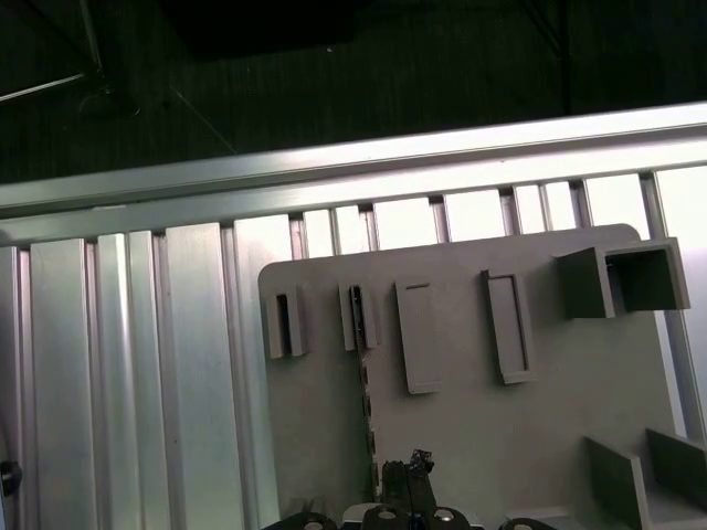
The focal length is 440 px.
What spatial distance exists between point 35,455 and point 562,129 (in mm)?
341

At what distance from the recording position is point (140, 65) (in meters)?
1.07

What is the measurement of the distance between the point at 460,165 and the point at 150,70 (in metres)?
1.09

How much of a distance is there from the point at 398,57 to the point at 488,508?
1051 millimetres

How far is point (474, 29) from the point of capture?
1.06 metres

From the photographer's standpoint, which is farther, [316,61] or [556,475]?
[316,61]

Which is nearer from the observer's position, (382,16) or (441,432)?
(441,432)

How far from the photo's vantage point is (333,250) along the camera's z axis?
0.24 m

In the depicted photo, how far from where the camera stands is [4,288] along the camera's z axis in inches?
9.39

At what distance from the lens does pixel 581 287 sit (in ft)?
0.70

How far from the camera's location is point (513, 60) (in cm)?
105.2

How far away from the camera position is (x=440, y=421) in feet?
0.75

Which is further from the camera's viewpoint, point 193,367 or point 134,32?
point 134,32

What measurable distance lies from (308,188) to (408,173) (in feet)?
0.18

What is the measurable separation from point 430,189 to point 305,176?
0.07 metres

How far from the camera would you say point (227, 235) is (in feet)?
0.80

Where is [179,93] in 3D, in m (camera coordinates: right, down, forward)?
(-0.427, -0.434, 1.066)

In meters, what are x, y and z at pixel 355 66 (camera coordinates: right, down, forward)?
(0.004, -0.494, 1.058)

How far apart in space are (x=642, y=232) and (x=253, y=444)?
24.3 centimetres

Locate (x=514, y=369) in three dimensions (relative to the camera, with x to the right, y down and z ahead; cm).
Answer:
(8.1, 5.0, 22.0)

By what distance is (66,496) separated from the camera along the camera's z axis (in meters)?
0.23
